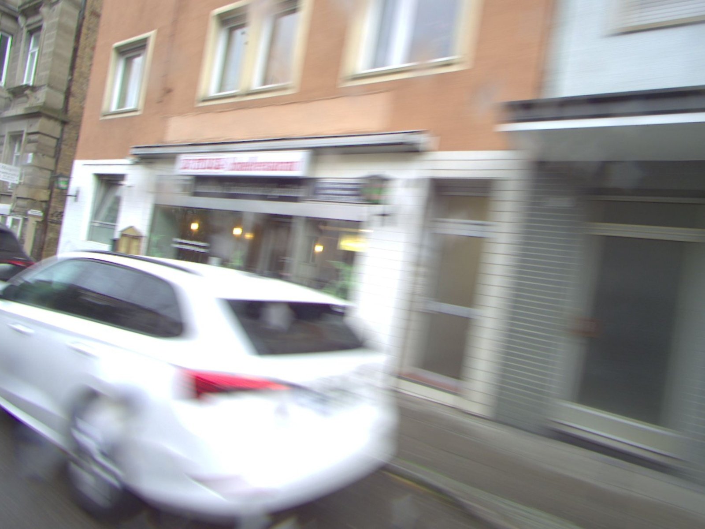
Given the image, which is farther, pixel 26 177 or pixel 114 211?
pixel 26 177

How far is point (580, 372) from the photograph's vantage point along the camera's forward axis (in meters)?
4.67

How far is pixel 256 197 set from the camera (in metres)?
7.79

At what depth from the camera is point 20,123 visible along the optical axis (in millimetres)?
15143

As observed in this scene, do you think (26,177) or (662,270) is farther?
(26,177)

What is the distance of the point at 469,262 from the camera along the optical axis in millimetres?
5717

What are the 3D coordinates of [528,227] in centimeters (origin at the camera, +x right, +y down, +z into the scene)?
(203, -41, 493)

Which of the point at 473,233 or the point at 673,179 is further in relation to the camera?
the point at 473,233

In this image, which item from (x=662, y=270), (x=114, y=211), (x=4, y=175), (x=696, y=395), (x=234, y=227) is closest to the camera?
(x=696, y=395)

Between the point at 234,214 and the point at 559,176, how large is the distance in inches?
243

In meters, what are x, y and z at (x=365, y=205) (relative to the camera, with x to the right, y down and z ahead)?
(0.19, -0.82, 6.33)

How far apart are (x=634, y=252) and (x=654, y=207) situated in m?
0.50

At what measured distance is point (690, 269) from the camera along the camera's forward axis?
4251 mm

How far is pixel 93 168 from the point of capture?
1177 cm

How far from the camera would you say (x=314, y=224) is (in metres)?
7.33

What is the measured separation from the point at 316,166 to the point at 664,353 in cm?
523

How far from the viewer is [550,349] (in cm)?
465

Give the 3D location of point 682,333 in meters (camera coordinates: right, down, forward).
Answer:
(3.34, 0.67, 4.23)

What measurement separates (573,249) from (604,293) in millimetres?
603

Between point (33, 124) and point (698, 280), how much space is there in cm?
1769

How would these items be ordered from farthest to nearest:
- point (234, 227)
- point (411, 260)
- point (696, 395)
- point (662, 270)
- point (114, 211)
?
1. point (234, 227)
2. point (114, 211)
3. point (411, 260)
4. point (662, 270)
5. point (696, 395)

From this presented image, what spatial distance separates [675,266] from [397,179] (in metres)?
3.41

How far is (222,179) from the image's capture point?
847 centimetres
